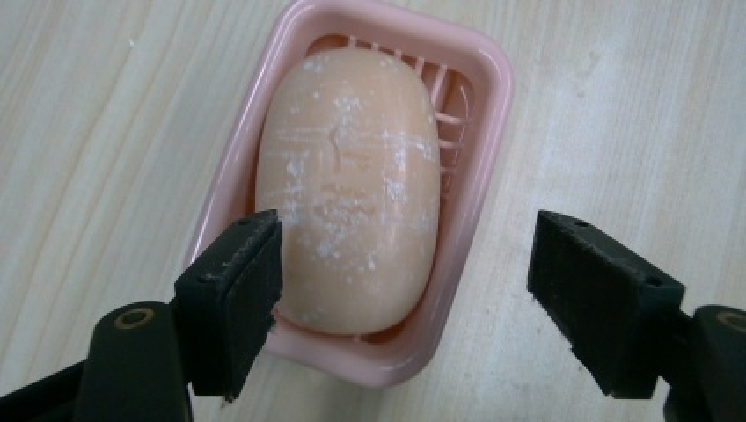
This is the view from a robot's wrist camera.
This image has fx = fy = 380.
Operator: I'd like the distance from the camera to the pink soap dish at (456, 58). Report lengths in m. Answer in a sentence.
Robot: The pink soap dish at (456, 58) is at a depth of 0.132 m.
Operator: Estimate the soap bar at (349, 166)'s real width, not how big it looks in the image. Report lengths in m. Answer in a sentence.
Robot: The true width of the soap bar at (349, 166) is 0.056 m.
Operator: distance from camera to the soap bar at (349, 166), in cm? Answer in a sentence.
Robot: From where the picture was taken, the soap bar at (349, 166) is about 11.0 cm away.
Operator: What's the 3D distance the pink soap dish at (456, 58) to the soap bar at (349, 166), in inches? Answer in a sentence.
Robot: The real-world distance between the pink soap dish at (456, 58) and the soap bar at (349, 166) is approximately 2.3 in.
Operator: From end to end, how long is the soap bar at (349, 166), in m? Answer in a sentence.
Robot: The actual length of the soap bar at (349, 166) is close to 0.087 m.
